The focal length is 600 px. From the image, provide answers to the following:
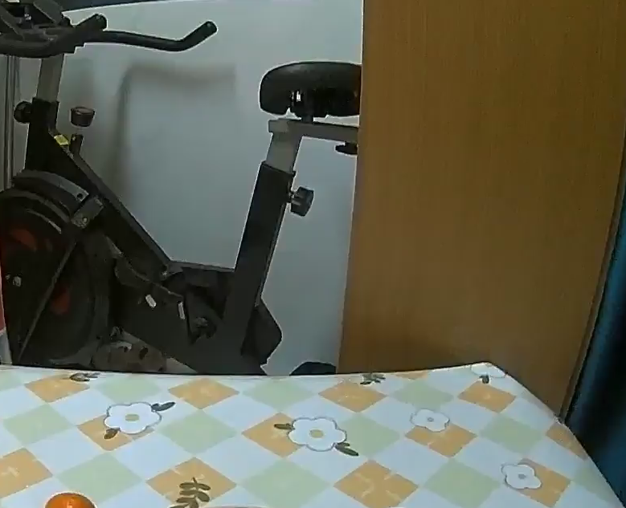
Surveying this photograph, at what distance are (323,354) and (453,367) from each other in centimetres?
76.6

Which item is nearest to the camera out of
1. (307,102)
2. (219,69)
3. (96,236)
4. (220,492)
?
(220,492)

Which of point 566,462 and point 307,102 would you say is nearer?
point 566,462

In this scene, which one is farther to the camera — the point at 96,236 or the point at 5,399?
the point at 96,236

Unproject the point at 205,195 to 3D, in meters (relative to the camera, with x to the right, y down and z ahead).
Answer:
(-0.264, -0.149, 1.486)

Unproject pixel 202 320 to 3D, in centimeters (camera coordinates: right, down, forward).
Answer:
(-23.1, 13.8, 123.3)

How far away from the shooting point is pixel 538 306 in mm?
688

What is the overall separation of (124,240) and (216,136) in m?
0.359

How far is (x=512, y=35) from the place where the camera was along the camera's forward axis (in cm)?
61.3

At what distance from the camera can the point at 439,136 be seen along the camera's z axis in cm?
67.6

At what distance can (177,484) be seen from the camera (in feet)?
1.529

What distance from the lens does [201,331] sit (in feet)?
4.074

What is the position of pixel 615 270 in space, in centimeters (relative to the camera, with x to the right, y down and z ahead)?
(35.2, 0.3, 63.5)

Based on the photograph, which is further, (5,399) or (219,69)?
(219,69)

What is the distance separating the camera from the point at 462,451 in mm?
550

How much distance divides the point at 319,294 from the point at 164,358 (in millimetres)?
405

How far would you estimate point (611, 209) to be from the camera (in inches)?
24.61

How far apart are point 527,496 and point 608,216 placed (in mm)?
326

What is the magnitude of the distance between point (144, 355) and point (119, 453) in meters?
0.958

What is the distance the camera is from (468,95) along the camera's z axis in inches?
25.59

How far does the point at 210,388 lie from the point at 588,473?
0.410 m

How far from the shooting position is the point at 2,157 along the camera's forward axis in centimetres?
148.0

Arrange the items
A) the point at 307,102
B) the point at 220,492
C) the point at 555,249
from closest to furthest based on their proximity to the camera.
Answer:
the point at 220,492 → the point at 555,249 → the point at 307,102
